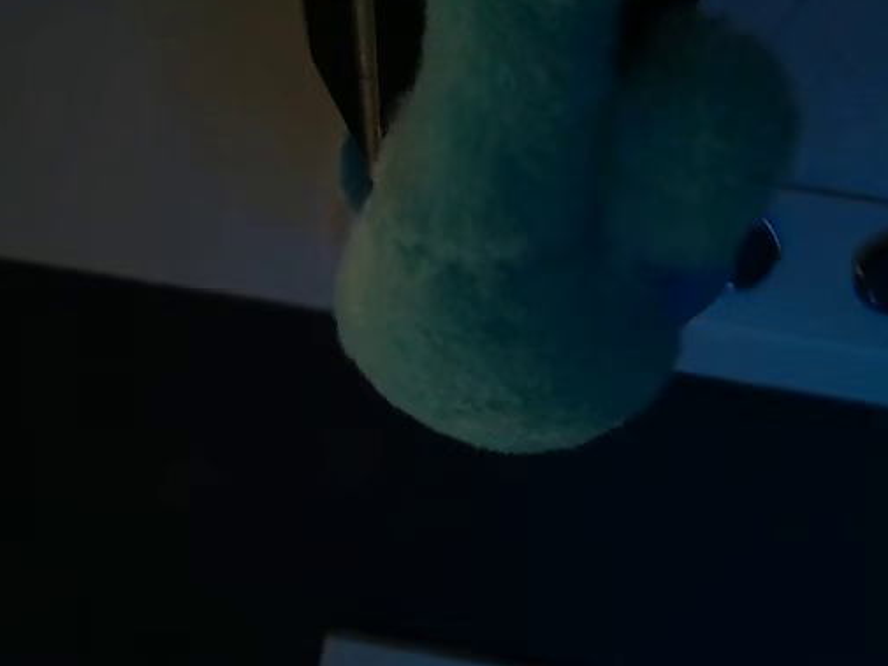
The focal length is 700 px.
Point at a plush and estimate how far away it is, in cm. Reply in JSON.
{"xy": [558, 218], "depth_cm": 6.4}
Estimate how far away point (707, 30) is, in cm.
6.3
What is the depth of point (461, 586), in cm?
25.8
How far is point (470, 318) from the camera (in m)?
0.067
